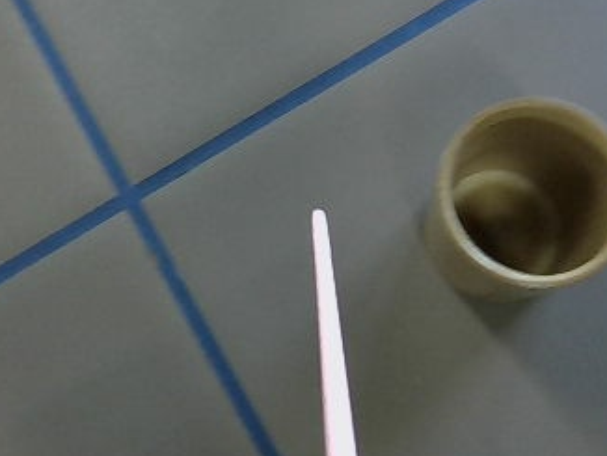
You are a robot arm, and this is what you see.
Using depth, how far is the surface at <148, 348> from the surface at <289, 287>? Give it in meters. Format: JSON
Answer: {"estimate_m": 0.091}
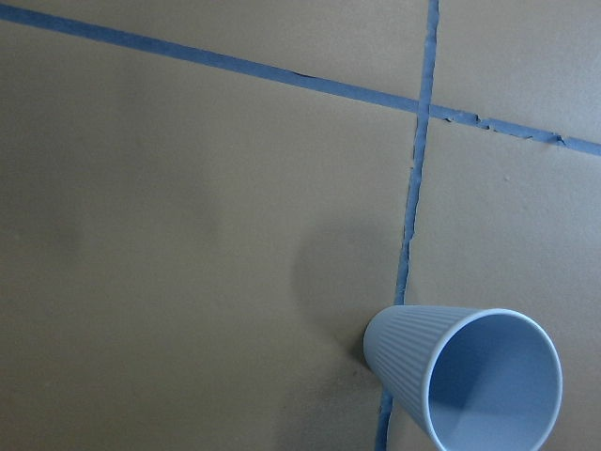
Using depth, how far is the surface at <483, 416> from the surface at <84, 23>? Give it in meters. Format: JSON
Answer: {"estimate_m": 0.342}
